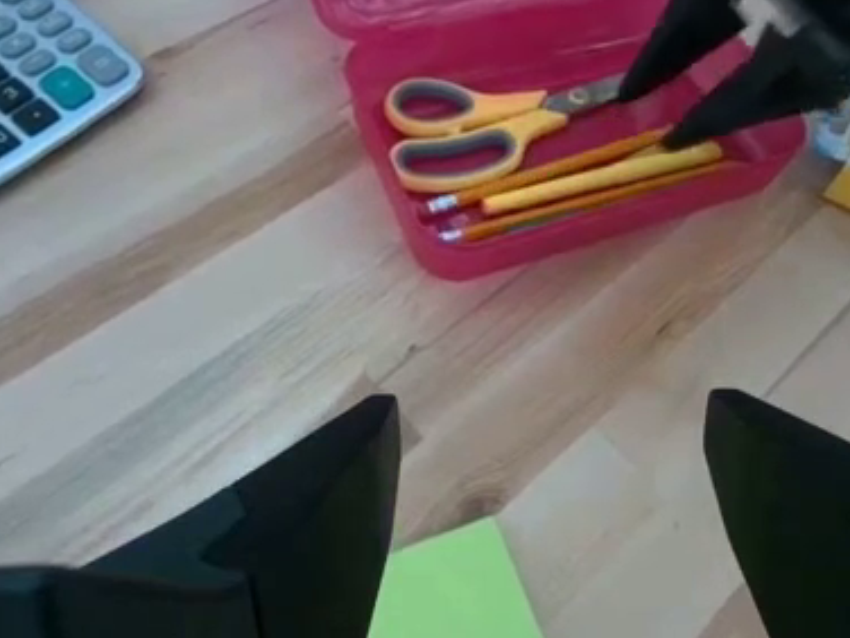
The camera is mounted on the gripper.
(1) What distance is the yellow-handled scissors from the camera at?
(A) 28cm
(B) 56cm
(C) 20cm
(D) 40cm
Solution: D
(2) remaining fingertip advance to the orange pencil at (491, 229)?
(A) 7cm
(B) 11cm
(C) 17cm
(D) 26cm
Solution: D
